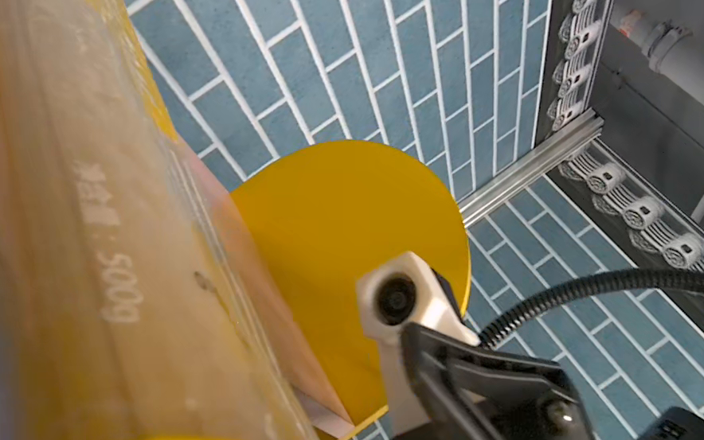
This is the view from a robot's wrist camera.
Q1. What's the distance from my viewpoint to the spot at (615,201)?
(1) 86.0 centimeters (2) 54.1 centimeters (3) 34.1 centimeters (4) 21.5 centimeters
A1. (1) 86.0 centimeters

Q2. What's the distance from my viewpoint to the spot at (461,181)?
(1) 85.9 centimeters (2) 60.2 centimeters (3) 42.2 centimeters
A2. (1) 85.9 centimeters

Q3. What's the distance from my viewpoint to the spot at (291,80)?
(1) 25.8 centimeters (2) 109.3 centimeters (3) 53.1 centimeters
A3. (3) 53.1 centimeters

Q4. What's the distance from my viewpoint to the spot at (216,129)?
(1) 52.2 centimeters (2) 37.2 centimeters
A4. (1) 52.2 centimeters

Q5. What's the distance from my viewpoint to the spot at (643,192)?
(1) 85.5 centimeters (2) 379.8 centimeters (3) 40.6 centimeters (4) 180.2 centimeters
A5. (1) 85.5 centimeters

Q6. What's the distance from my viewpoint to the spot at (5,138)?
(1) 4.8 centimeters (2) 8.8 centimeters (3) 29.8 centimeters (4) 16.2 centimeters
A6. (2) 8.8 centimeters

